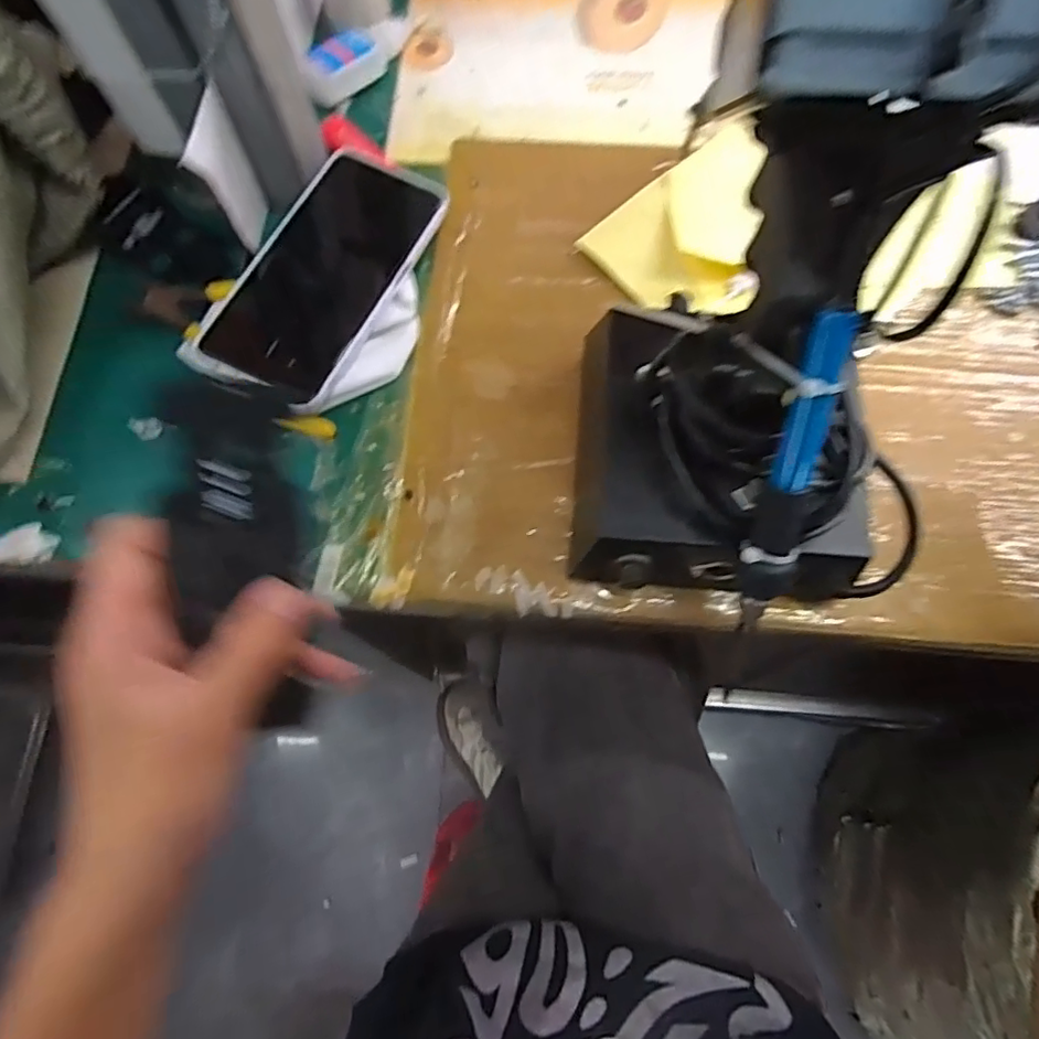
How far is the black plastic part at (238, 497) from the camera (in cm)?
20.4
